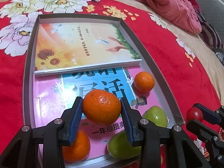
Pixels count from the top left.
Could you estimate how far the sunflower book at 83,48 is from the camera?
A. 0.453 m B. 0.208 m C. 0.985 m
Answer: B.
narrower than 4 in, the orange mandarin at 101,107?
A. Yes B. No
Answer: A.
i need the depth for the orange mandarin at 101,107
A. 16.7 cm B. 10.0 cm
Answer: B.
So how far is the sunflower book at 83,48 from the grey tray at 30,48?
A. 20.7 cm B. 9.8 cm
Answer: B.
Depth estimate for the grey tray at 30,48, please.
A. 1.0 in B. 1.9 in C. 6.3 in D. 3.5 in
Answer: C.
